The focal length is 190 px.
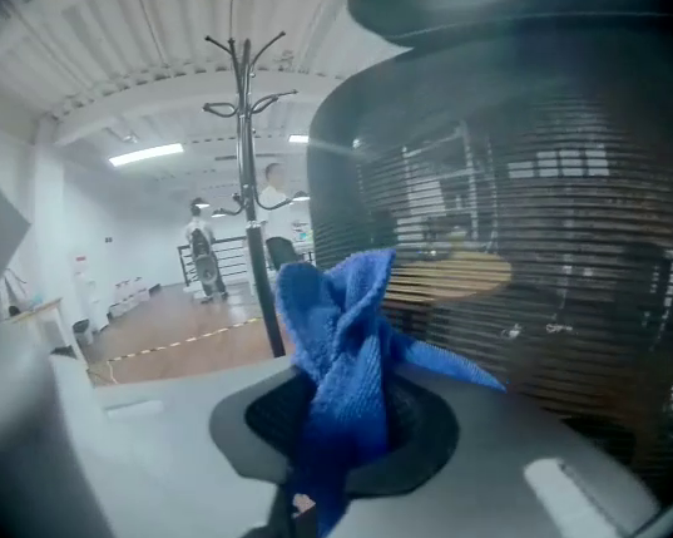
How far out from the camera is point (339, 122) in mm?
153

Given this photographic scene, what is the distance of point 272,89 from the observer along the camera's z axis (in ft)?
5.400

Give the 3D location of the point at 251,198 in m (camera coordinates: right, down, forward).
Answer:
(-0.268, -0.219, 0.540)

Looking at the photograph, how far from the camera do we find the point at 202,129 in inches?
94.71

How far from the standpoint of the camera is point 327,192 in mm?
162

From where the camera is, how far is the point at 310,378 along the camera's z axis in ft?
0.285

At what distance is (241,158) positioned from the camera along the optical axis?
51.4cm

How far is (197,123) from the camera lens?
217.9 centimetres

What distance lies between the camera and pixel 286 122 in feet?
9.155

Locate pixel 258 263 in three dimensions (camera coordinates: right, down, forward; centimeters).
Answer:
(-25.2, -1.5, 58.6)

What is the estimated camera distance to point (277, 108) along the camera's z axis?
2334 millimetres
